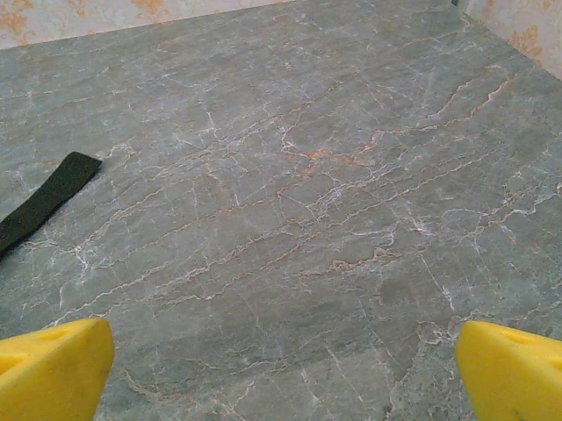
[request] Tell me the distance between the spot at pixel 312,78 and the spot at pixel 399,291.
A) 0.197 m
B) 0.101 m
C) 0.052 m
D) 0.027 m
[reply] A)
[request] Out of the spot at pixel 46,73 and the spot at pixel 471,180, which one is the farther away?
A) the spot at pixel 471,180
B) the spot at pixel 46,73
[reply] B)
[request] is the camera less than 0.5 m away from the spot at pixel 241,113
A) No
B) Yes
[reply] B)
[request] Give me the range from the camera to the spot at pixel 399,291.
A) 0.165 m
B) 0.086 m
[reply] A)
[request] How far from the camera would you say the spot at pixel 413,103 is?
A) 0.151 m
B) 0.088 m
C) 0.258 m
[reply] C)
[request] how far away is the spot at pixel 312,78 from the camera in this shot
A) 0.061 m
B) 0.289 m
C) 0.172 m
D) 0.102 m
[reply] B)
